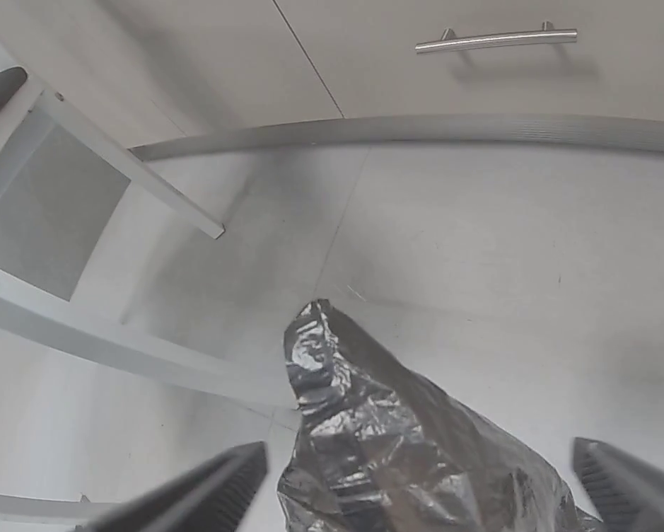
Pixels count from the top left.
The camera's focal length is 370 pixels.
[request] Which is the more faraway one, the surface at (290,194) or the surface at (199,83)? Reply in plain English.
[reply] The surface at (290,194) is further away.
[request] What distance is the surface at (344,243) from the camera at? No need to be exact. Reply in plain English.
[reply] Roughly 21 inches.
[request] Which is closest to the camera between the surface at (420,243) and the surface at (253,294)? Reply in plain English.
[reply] I'd say the surface at (420,243).
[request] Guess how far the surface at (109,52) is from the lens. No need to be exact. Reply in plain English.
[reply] I'd say 20 inches.
